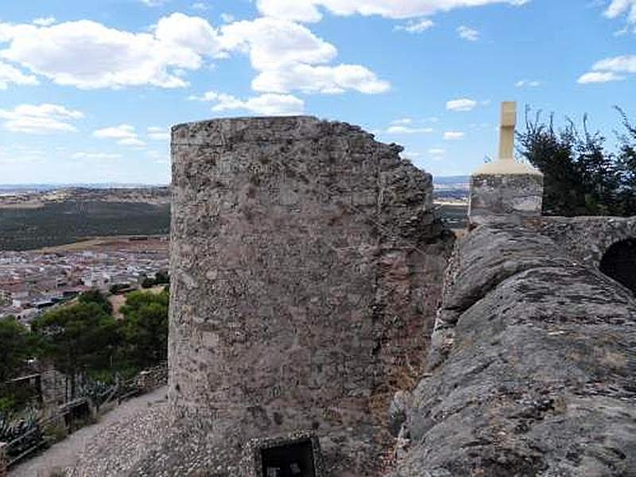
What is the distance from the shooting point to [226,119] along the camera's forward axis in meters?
6.32

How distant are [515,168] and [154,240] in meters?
70.4

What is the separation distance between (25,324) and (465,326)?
29.0 m

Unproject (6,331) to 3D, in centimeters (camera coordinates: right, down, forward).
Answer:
(-1100, 330, 2217)

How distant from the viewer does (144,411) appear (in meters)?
12.0

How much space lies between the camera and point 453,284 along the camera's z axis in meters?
3.48

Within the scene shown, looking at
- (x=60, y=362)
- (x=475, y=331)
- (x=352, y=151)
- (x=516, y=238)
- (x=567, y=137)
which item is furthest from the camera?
(x=60, y=362)

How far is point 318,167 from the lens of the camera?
618cm

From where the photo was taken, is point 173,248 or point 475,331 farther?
point 173,248

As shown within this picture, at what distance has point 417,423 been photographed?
74.3 inches

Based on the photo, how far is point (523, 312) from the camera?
2174 mm

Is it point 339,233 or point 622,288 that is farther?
point 339,233

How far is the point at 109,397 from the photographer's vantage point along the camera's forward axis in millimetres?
17797

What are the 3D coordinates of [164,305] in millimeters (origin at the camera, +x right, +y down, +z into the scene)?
(-6100, 2678, 25000)

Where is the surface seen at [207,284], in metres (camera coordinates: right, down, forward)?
(-1.15, 0.47, 6.48)

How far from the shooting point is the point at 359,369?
21.0 feet

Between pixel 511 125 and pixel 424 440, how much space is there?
574 centimetres

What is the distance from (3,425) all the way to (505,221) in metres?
13.0

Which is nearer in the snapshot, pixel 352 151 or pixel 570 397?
pixel 570 397

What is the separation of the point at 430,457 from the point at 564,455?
1.01 feet

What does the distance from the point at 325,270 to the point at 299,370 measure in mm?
1051

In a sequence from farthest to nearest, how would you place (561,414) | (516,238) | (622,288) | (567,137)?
(567,137) → (516,238) → (622,288) → (561,414)

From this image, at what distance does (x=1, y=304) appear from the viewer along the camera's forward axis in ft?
122
